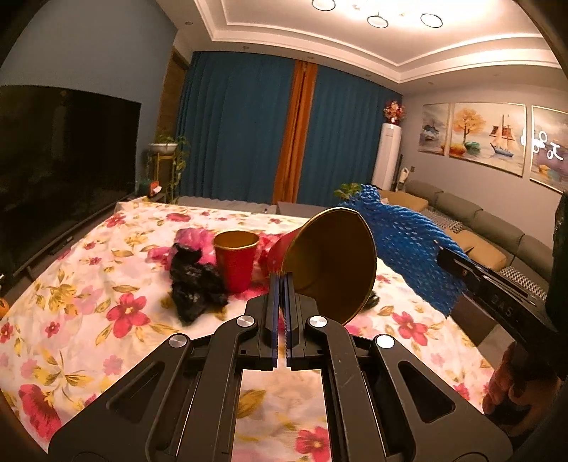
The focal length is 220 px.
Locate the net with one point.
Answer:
[408,242]

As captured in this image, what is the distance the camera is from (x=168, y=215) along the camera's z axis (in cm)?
57.1

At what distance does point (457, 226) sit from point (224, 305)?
2.348 meters

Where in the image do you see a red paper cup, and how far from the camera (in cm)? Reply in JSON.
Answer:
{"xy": [333, 263], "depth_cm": 15.1}

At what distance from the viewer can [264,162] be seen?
3204mm

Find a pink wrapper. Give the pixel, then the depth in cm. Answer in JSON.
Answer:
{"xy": [191, 236], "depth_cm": 31.8}

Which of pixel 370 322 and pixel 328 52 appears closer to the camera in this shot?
pixel 370 322

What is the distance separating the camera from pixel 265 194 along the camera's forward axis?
132.59 inches

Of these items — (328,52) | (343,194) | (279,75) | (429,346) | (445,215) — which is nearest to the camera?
(429,346)

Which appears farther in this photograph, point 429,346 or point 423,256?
point 429,346

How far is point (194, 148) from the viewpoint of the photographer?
2.979 m

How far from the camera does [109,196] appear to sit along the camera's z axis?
1.250 metres

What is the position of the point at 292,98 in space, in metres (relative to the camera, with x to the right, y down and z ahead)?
(0.166, -1.945, 2.898)

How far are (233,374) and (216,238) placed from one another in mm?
275

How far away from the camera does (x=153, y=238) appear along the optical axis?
0.432 meters

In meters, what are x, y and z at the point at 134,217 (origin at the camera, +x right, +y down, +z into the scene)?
(-0.418, -0.026, 0.512)

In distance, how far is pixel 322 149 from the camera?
323.1 cm

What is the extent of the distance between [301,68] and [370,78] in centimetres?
115.2

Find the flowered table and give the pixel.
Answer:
(88,284)

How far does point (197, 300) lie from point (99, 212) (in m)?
1.514

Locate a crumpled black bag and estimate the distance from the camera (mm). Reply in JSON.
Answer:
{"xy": [193, 280], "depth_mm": 255}

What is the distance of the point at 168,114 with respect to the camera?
2428 millimetres
